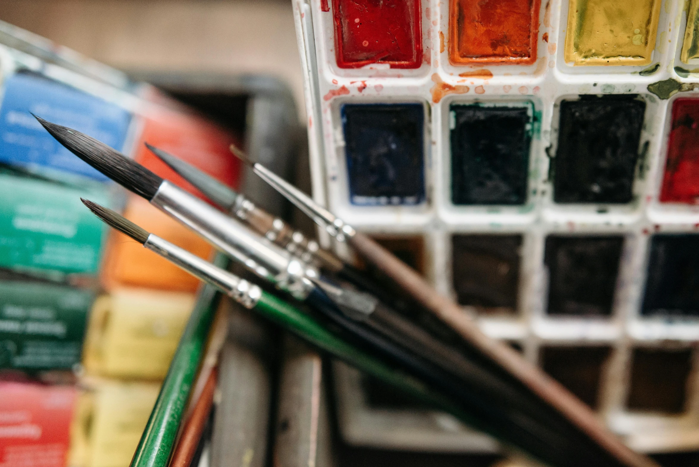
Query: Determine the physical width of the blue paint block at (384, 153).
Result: That'd be about 17mm.
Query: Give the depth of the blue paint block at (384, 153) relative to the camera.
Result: Close to 126mm.
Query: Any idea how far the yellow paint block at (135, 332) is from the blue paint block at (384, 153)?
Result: Around 76mm.
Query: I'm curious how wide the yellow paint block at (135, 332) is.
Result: My estimate is 25mm.
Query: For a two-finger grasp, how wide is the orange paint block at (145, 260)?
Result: 22mm wide.
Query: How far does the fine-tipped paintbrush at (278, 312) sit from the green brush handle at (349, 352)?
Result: Just about 20mm.
